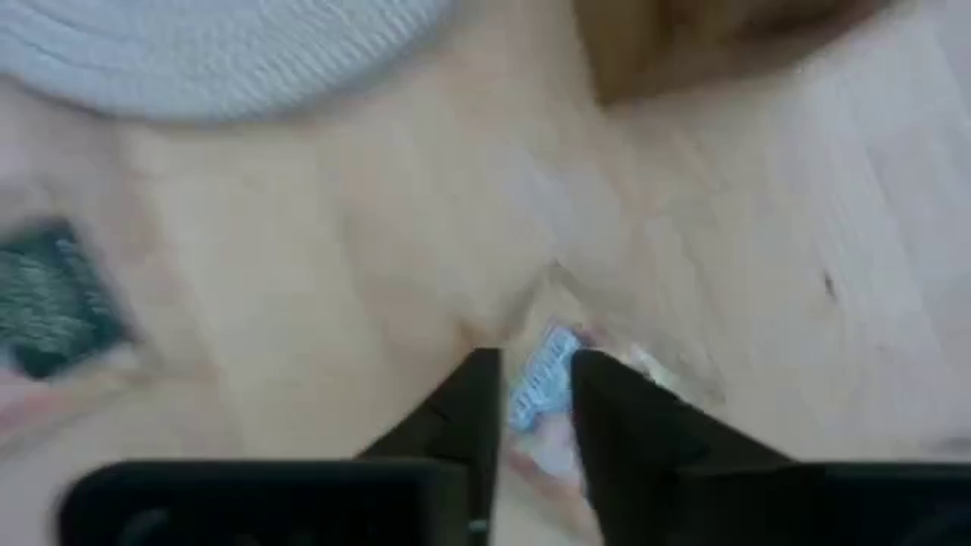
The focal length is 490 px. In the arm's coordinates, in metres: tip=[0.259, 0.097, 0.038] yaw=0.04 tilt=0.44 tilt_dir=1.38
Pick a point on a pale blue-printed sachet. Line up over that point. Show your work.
Pale blue-printed sachet: at (542, 372)
Where the gripper would land: (503, 342)
Offset right in the image ≈ 0.013 m
Offset up in the image ≈ -0.010 m
Image right, in the arm's axes = (cos(yaw), sin(yaw)) = (cos(0.04), sin(0.04)) = (0.999, 0.040)
Image up, in the arm's axes = (-sin(yaw), cos(yaw)) = (-0.040, 0.999)
Move = offset right × image right + offset up × image up = 0.013 × (0.999, 0.040) + (-0.010) × (-0.040, 0.999) = (0.013, -0.009) m
New position = tip + move = (0.259, 0.097) + (0.013, -0.009) = (0.272, 0.088) m
Distance to move = √(0.013² + (-0.009)²) = 0.016 m
Lined up already (within 0.02 m)? 0.016 < 0.02, so yes
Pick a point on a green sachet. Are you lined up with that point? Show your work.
Green sachet: at (55, 296)
Where the gripper would land: (503, 342)
Offset right in the image ≈ -0.132 m
Offset up in the image ≈ 0.014 m
Image right, in the arm's axes = (cos(yaw), sin(yaw)) = (cos(0.04), sin(0.04)) = (0.999, 0.040)
Image up, in the arm's axes = (-sin(yaw), cos(yaw)) = (-0.040, 0.999)
Move = offset right × image right + offset up × image up = -0.132 × (0.999, 0.040) + 0.014 × (-0.040, 0.999) = (-0.132, 0.009) m
New position = tip + move = (0.259, 0.097) + (-0.132, 0.009) = (0.127, 0.106) m
Distance to move = √((-0.132)² + 0.009²) = 0.132 m
Lined up (within 0.02 m)? 0.132 ≥ 0.02, so no
